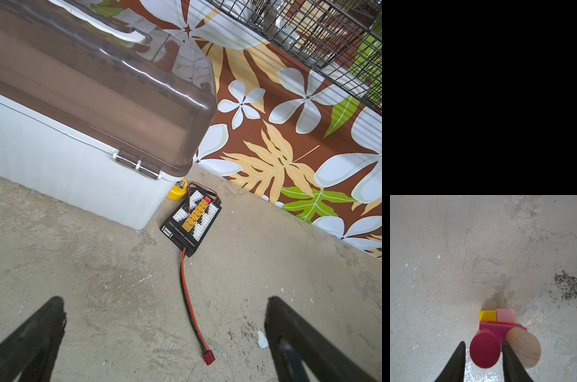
- my fingertips and the brown lid at 65,95: how far apart, in cm? Digits only.
= 19.9
- my fingertips and the black connector board at 191,221: how far apart, in cm? Digits only.
= 28.9
